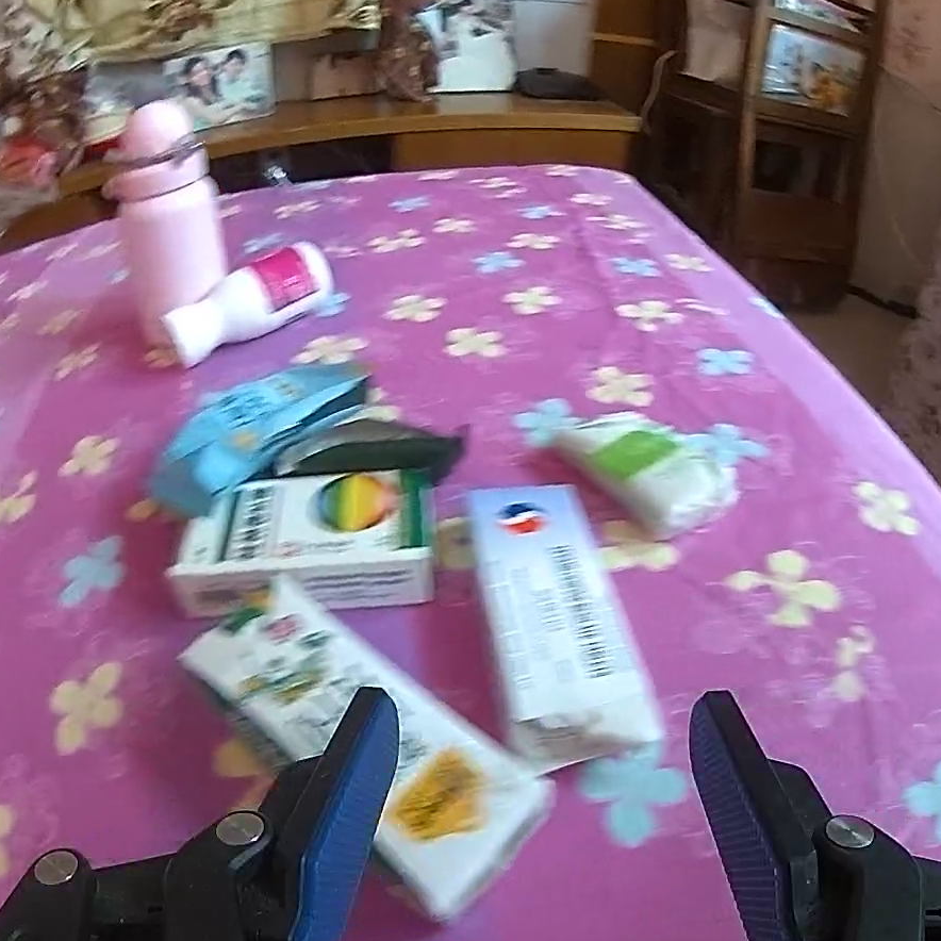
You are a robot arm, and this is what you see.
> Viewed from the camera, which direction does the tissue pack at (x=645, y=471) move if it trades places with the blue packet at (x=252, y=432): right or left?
left
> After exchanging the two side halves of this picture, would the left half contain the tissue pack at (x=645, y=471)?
yes
